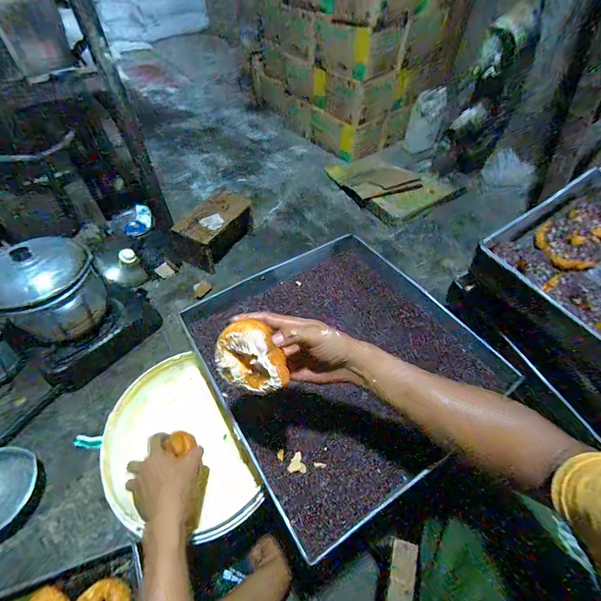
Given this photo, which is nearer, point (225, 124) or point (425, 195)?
point (425, 195)

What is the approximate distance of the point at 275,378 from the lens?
13.50 inches

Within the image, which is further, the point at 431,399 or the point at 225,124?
the point at 225,124

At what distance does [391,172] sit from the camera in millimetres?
1654

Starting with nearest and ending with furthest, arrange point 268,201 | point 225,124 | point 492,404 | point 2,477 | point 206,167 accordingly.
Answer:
point 492,404 → point 2,477 → point 268,201 → point 206,167 → point 225,124

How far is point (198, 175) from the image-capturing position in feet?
5.714

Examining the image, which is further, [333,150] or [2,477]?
[333,150]

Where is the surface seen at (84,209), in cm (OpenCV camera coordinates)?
(-83.3, -35.2, 121.7)

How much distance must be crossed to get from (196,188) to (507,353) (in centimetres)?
160.7

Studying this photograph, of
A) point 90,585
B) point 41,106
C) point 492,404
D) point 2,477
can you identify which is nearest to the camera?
point 492,404

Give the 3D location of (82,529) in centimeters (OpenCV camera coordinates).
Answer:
(-50.6, 53.2, 72.5)

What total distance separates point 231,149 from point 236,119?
402mm

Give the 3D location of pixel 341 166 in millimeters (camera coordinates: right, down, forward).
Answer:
(232, -765, 1814)

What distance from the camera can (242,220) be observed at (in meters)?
1.273

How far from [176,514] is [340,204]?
140.0cm

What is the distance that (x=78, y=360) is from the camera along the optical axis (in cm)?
90.6

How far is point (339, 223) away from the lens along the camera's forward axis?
60.35 inches

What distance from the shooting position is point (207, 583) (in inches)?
24.48

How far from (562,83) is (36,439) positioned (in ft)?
4.737

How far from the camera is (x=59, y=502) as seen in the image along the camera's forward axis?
76.3 centimetres

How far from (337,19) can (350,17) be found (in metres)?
0.075

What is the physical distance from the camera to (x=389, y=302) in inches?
27.09

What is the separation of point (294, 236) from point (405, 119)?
0.789m
